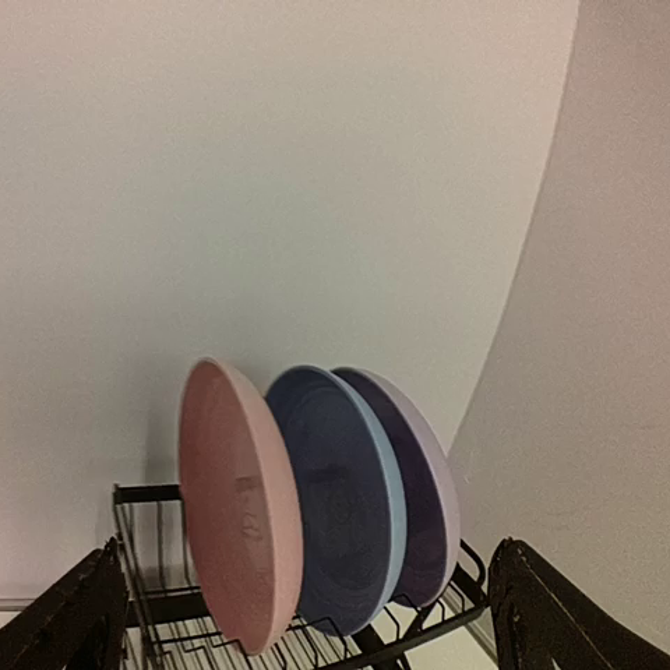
**Question:** How far ahead of the fingertips, along the approach axis, is the blue plate near (x=344, y=464)? Give it in centimeters.
**Answer:** around 16.0 cm

**Question:** How far forward is the pink plate near (x=244, y=538), measured from the fingertips along where the gripper points? Give it in centimeters.
**Answer:** around 14.7 cm

**Question:** L/R offset to the blue plate near (x=344, y=464) from the tips? Give it in centimeters.
**Answer:** 2.4 cm to the right

**Question:** The pink plate near (x=244, y=538), left of the hand or right of it?
**Answer:** left

